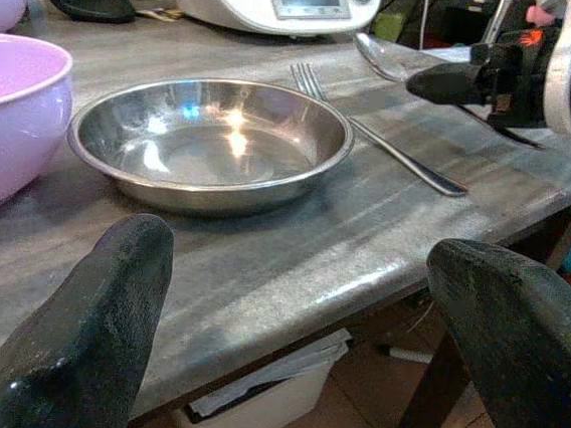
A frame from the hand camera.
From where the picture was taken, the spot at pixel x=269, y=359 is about 161 millimetres away.
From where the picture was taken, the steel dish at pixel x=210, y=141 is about 263 millimetres away.
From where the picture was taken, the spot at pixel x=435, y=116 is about 355 millimetres away.
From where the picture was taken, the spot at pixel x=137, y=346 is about 78 millimetres away.
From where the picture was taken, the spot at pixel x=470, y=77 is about 261 millimetres away.
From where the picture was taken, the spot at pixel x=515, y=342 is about 70 millimetres away.
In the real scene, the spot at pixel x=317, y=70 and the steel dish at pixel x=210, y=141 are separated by 220 millimetres, point to point.
